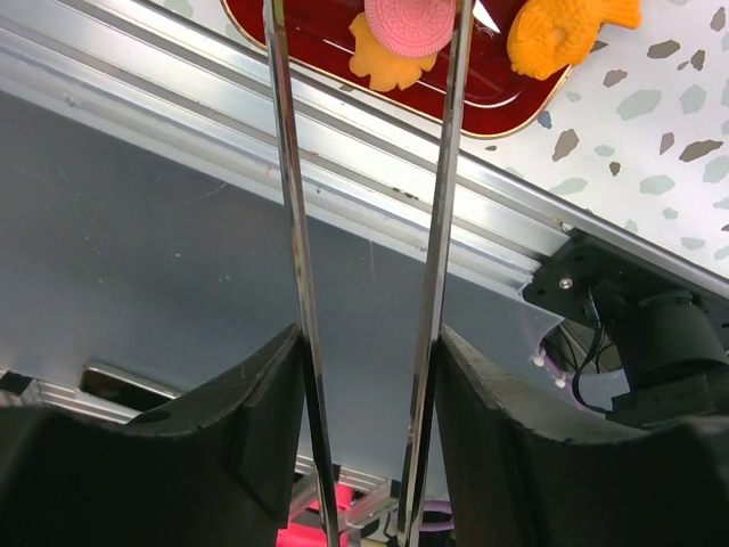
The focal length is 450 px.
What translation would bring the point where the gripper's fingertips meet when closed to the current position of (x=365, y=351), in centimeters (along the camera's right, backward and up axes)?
(-0.7, -27.7, -5.0)

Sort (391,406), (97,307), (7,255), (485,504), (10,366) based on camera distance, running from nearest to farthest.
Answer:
(485,504), (7,255), (97,307), (391,406), (10,366)

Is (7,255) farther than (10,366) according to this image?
No

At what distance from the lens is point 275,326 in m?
0.414

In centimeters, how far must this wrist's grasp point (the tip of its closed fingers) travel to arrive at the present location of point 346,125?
16.0

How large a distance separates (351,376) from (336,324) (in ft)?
0.287

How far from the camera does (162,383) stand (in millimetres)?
524

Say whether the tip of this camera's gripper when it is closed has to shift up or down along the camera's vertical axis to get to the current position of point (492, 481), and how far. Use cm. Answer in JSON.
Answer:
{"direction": "down", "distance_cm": 1.7}

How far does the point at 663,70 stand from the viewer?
22.4 centimetres

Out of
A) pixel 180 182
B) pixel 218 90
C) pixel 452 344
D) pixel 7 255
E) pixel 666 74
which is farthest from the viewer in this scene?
pixel 7 255

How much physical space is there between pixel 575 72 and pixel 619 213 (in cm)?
10.4

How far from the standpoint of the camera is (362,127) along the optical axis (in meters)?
0.265

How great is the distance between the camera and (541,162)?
0.270 m

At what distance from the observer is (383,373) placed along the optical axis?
1.480ft

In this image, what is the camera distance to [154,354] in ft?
1.567

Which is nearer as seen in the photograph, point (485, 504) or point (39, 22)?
point (485, 504)

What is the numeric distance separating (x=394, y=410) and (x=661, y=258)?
0.310 metres

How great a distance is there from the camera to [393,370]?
1.462ft

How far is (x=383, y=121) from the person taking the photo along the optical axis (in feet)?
0.858

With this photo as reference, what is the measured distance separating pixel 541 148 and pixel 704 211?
0.118m

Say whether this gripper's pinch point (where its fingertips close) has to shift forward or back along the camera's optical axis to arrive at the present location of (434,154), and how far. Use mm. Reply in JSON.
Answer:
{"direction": "forward", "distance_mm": 124}

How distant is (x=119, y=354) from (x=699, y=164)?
54.2cm

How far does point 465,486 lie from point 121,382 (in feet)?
1.742

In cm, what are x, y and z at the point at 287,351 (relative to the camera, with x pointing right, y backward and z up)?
(-2.2, -11.6, -1.8)

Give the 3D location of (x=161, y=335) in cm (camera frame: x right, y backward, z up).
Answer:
(-21.4, -44.9, -5.5)

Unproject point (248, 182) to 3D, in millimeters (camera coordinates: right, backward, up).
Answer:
(-83, -300, 65)
